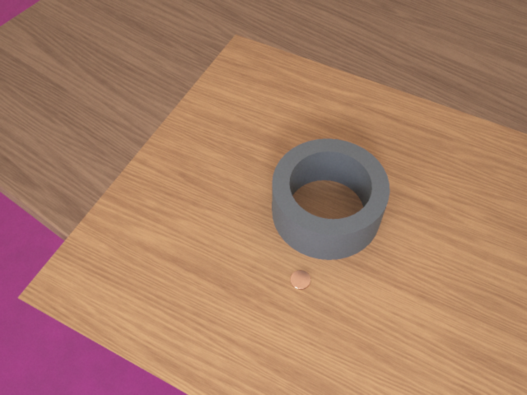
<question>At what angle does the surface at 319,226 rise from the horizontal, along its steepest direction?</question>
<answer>0°</answer>
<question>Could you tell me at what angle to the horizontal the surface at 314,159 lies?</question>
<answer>90°</answer>
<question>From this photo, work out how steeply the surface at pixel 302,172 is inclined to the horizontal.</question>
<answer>90°</answer>
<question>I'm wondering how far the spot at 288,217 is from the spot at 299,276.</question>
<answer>59 millimetres</answer>
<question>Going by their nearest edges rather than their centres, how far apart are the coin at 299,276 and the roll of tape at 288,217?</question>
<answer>16 millimetres</answer>
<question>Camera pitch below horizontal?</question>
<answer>57°</answer>
